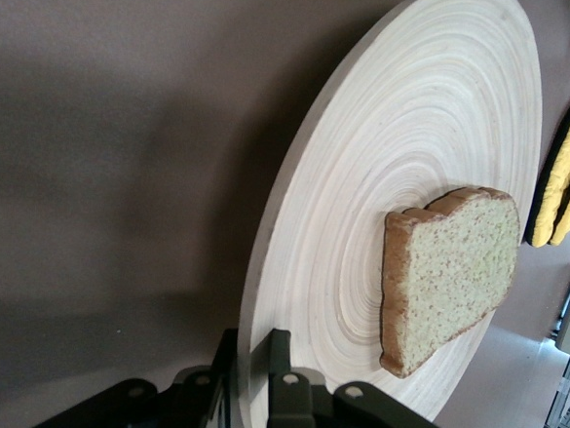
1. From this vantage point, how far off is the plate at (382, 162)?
208 mm
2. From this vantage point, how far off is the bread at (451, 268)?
266 mm
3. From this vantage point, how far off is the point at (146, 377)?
158 mm
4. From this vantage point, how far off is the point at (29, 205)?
114 mm
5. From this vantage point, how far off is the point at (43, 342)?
126 mm
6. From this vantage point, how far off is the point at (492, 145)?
284 mm
